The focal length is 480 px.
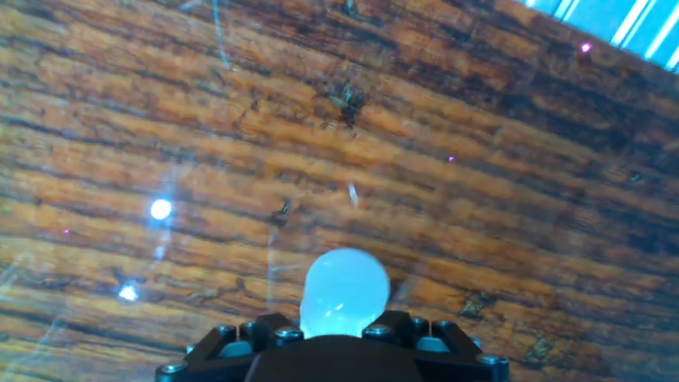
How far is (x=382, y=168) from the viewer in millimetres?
280

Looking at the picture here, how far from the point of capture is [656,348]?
0.38 m

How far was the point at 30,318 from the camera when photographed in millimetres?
298

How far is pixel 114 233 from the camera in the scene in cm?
27.9

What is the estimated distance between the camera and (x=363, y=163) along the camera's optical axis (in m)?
0.28

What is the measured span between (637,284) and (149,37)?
1.174ft

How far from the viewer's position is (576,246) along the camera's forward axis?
0.33 meters

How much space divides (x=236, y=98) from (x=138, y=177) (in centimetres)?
7.1

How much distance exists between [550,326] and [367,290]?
17.2cm

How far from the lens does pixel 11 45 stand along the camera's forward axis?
227 millimetres

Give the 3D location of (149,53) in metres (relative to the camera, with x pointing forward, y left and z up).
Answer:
(0.236, 0.095, 0.065)

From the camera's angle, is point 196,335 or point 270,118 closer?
point 270,118

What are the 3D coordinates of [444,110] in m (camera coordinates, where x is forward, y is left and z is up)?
(0.269, -0.057, 0.042)

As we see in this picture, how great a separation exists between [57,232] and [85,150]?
0.06m

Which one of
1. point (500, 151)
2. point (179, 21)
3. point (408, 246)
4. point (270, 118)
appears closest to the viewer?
point (179, 21)

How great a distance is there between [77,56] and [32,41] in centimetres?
2.1

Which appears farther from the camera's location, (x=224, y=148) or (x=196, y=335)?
(x=196, y=335)

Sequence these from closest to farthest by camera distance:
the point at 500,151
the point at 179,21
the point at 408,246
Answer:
the point at 179,21, the point at 500,151, the point at 408,246

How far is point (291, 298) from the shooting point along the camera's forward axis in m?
0.32

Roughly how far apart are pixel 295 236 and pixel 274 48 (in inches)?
4.46

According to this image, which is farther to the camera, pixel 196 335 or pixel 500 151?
pixel 196 335

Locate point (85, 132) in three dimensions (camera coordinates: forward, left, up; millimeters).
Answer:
(250, 133, 28)

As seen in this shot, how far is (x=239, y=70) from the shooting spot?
245mm
